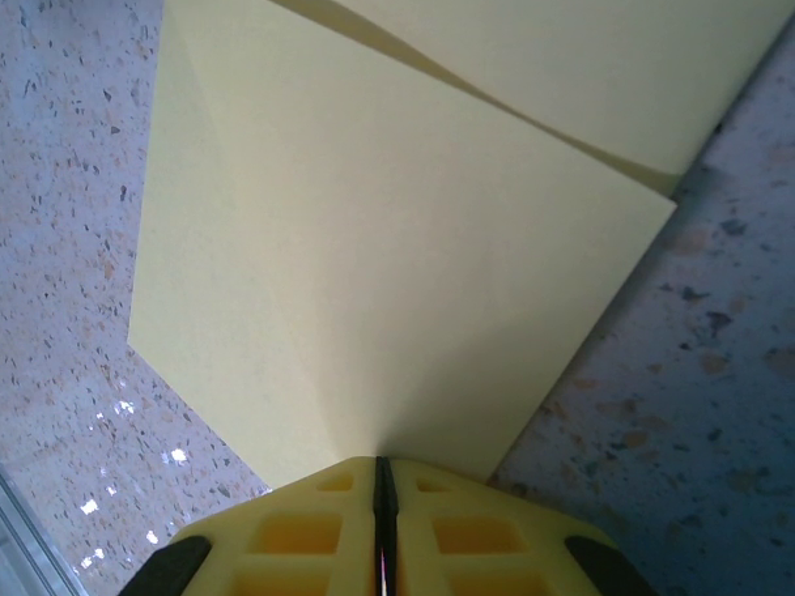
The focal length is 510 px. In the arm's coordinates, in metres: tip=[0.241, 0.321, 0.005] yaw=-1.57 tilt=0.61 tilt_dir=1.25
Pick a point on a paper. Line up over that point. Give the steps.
Paper: at (381, 262)
Going straight down, the gripper lands at: (388, 481)
Offset right in the image ≈ -0.001 m
Offset up in the image ≈ 0.041 m
Image right, in the arm's axes = (cos(yaw), sin(yaw)) = (cos(-1.57), sin(-1.57)) = (0.001, -1.000)
Image up, in the arm's axes = (-sin(yaw), cos(yaw)) = (1.000, 0.001)
Move = offset right × image right + offset up × image up = -0.001 × (0.001, -1.000) + 0.041 × (1.000, 0.001) = (0.041, 0.001) m
Target = tip + move = (0.241, 0.321) + (0.041, 0.001) = (0.282, 0.322) m
Distance to move = √(0.041² + 0.001²) = 0.041 m
Lined up to begin with (within 0.02 m)? 0.041 ≥ 0.02, so no
